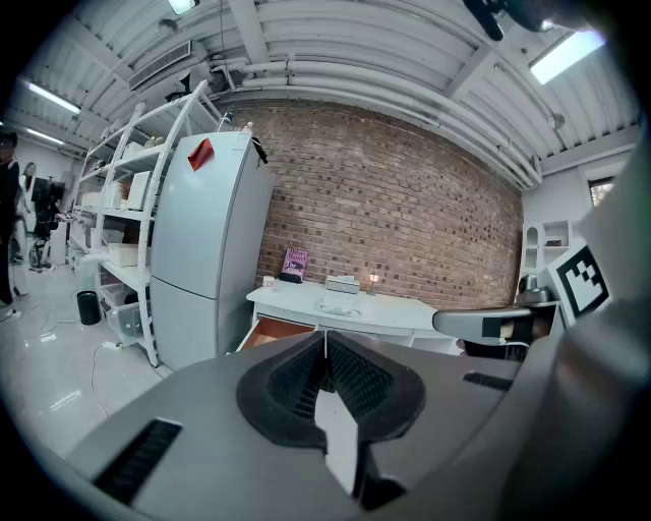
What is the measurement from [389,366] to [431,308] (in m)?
1.312

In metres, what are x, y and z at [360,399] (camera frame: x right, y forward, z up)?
(0.020, 0.067, -0.078)

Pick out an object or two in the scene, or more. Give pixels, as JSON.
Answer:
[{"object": "desk", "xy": [357, 304]}]

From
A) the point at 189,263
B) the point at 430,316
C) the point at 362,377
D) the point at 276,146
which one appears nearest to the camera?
the point at 362,377

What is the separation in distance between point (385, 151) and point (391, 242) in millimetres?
879

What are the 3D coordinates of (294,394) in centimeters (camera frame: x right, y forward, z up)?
(-1.7, 6.8, -7.5)

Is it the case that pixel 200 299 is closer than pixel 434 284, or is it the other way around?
pixel 200 299

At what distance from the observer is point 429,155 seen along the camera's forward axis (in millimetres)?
1237

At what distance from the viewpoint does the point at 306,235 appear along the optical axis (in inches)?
48.54

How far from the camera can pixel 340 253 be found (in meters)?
1.247

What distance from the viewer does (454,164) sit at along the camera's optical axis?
1.249m

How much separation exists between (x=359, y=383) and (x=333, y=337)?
33 millimetres

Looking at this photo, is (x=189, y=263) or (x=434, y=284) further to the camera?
(x=434, y=284)

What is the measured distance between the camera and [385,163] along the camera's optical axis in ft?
4.026

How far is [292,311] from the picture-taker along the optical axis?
695 millimetres

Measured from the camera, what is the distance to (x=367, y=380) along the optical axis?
0.213ft

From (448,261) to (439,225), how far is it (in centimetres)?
36.4

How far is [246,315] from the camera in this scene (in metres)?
1.086
